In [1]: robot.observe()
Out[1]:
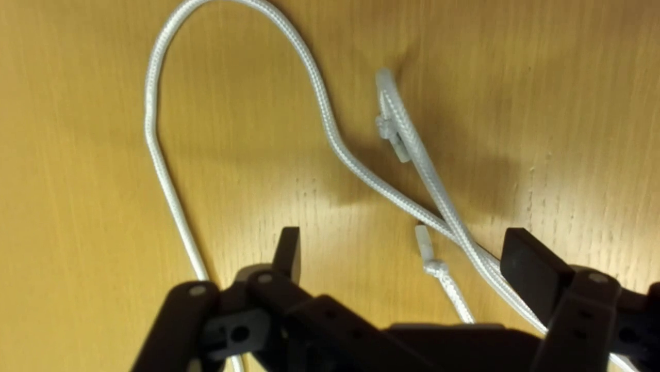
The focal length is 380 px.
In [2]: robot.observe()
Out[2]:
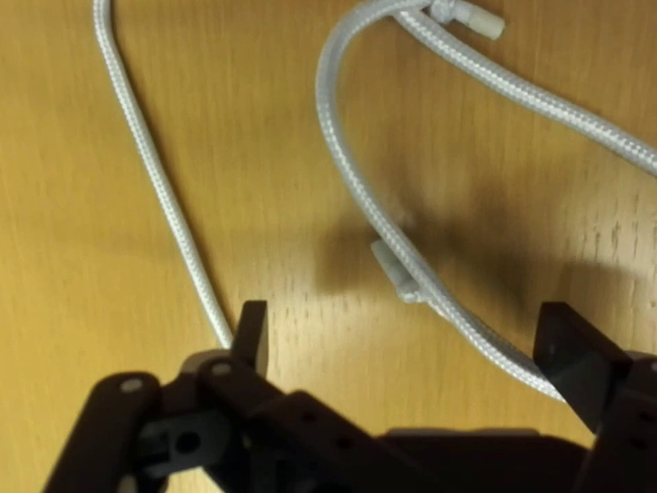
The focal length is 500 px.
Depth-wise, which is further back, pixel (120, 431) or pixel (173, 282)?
pixel (173, 282)

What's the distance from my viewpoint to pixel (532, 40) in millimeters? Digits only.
157

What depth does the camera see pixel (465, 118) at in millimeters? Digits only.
166

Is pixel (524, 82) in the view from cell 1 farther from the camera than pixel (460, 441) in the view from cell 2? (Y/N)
Y.

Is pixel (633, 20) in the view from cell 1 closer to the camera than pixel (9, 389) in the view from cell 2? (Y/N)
Y.

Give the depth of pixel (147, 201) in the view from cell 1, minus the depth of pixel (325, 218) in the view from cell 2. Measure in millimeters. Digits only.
52

